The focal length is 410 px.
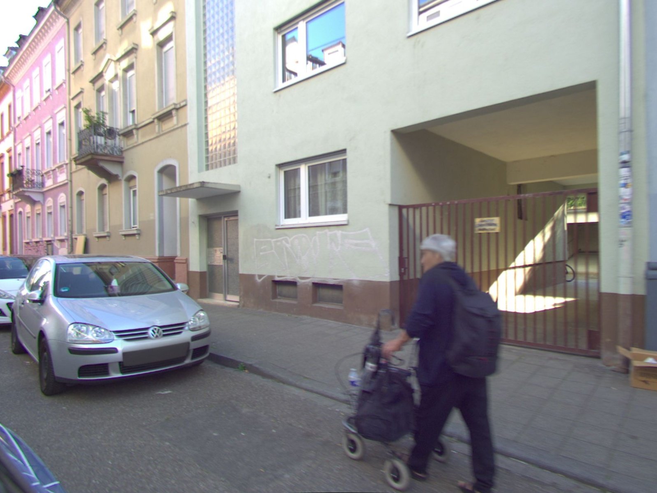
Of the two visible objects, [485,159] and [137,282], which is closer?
[137,282]

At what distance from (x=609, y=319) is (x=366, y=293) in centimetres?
347

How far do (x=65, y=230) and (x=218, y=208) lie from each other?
483 inches

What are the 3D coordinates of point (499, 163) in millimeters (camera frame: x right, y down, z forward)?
(4121, -1954, 9748)

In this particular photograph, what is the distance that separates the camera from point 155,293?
17.2 feet

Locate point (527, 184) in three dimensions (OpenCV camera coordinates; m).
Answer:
(5.64, -1.69, 11.37)

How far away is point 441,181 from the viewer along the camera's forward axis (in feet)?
24.9

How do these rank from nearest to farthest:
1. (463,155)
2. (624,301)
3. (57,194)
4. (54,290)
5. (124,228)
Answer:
1. (624,301)
2. (54,290)
3. (463,155)
4. (124,228)
5. (57,194)

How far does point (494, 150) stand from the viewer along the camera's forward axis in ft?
29.5

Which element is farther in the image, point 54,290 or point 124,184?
point 124,184

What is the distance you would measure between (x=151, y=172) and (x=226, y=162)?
3.60 metres

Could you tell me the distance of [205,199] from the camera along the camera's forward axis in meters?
10.4

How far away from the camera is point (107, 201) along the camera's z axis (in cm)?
1491

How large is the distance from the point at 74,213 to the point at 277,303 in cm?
1356

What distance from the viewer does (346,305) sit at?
278 inches

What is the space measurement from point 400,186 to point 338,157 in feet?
4.68

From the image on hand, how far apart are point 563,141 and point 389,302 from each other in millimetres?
5234

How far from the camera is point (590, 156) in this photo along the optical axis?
8930mm

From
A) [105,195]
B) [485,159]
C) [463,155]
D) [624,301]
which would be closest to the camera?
[624,301]

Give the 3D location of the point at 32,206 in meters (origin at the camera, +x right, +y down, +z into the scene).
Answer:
(-15.69, -2.10, 22.29)

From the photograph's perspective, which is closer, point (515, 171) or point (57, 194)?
point (515, 171)

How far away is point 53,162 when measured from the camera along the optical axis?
1990cm

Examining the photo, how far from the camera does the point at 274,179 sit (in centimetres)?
846
